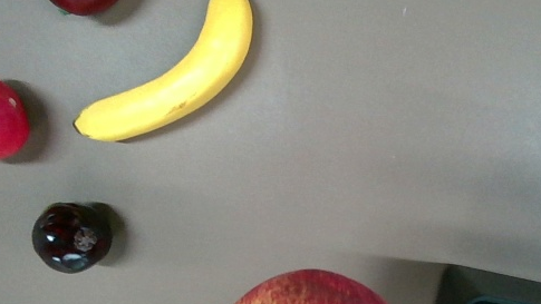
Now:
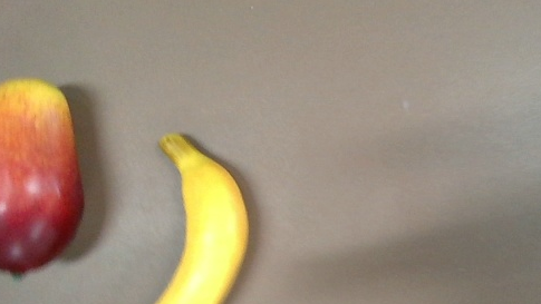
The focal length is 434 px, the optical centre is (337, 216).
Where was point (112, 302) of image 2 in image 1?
[124, 70]
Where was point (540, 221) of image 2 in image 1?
[468, 145]
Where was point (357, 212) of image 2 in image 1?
[334, 78]
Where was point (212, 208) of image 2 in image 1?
[226, 22]
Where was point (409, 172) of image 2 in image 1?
[386, 64]
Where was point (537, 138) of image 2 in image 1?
[494, 79]
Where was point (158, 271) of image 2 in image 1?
[168, 61]
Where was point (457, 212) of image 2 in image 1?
[409, 111]
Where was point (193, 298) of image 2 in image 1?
[187, 84]
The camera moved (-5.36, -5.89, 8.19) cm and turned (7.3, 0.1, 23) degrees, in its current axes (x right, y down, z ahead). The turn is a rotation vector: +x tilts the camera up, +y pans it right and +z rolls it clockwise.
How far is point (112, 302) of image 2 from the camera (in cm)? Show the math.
In image 1: (124, 70)
Lens distortion: small
Corrected for the turn = (124, 70) rotated by (-7.3, -0.1, -23) degrees = (99, 219)
Parallax in y = 219 - 302 = -83 px
Pixels from centre = 219 - 216 = 3 px
Depth = (focal length * move down - pixels from centre * move ahead) / parallax = (434 * (-5.89) - 3 * 8.19) / (-83) = (-2556.26 - 24.57) / (-83) = -2580.83 / (-83) = 31.1 cm
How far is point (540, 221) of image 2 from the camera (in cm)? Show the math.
In image 1: (468, 145)
Lens distortion: small
Corrected for the turn = (468, 145) rotated by (-7.3, -0.1, -23) degrees = (438, 155)
Parallax in x = 438 - 540 = -102 px
Pixels from centre = 438 - 337 = 101 px
Depth = (focal length * move right - pixels from centre * move ahead) / parallax = (434 * (-5.36) - 101 * 8.19) / (-102) = (-2326.24 - 827.19) / (-102) = -3153.43 / (-102) = 30.9 cm
